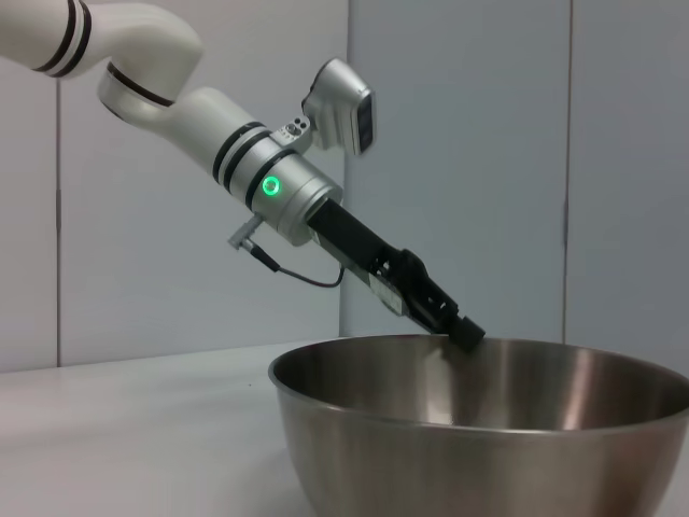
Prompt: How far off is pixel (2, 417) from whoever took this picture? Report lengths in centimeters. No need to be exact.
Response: Maybe 56 cm.

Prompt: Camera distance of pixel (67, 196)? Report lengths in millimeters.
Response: I'd estimate 763 mm.

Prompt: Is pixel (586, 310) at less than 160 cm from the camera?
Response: Yep

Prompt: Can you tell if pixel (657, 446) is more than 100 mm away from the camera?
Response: Yep

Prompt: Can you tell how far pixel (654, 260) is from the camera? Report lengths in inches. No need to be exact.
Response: I'd say 25 in.

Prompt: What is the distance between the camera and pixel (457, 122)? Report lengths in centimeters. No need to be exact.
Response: 84 cm, roughly.

